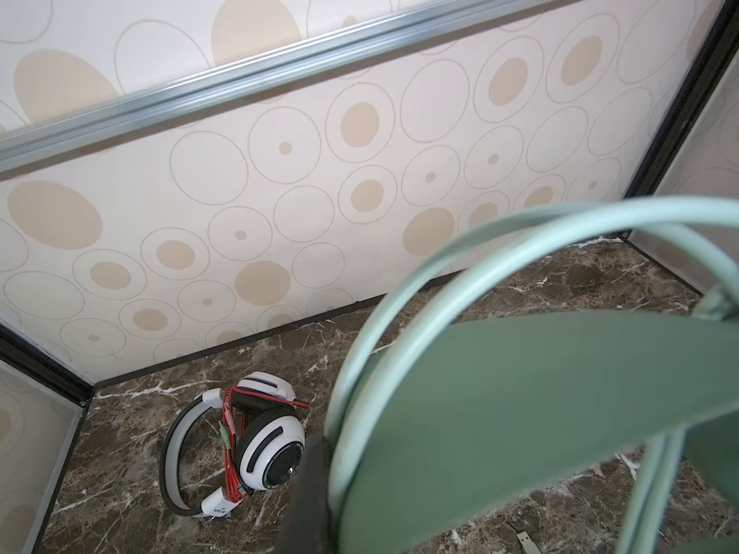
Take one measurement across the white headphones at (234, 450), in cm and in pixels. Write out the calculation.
Actual size: about 17.0 cm
Endpoints: (202, 393), (256, 490)
Size in pixels = sqrt((256 - 202)^2 + (490 - 393)^2) = 111 px
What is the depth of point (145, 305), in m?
0.568
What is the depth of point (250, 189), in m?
0.474
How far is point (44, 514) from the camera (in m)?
0.533
